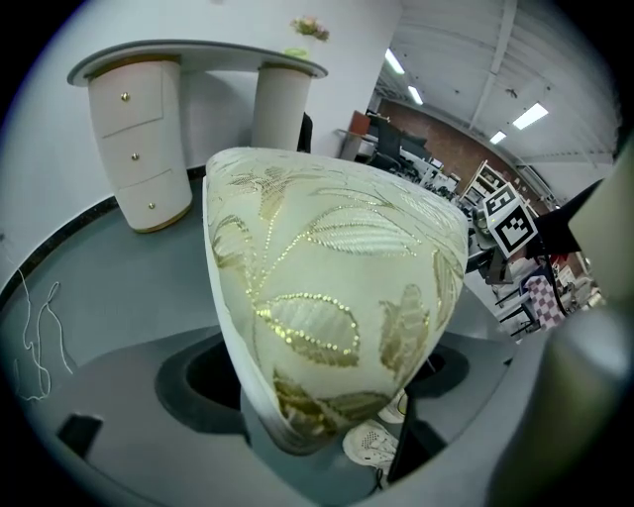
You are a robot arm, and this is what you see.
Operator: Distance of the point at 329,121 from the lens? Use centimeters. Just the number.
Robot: 57.9
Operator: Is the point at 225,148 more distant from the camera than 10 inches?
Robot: Yes.
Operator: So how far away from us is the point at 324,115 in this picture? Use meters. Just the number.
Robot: 0.543
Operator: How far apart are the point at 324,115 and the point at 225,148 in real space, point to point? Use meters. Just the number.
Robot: 0.457
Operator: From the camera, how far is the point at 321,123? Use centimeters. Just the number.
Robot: 57.2
